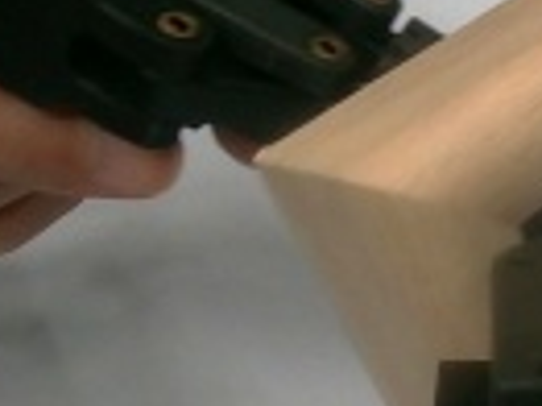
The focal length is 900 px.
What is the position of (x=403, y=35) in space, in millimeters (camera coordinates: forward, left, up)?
(155, -23, 29)

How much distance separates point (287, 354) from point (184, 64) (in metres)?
0.118

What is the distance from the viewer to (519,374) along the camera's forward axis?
0.073 m

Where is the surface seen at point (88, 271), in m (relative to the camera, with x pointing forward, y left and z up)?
(0.276, 0.050, -0.020)

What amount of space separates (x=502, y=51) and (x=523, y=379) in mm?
44

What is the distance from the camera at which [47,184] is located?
159mm

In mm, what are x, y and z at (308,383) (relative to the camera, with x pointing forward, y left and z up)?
(226, -10, -45)

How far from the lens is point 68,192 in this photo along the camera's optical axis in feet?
0.526

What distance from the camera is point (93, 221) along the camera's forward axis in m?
0.292

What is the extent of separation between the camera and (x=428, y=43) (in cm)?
15.1

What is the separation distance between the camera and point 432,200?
92mm

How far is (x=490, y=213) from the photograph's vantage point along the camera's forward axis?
0.308 feet

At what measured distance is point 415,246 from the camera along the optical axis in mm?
93

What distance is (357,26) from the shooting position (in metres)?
0.156
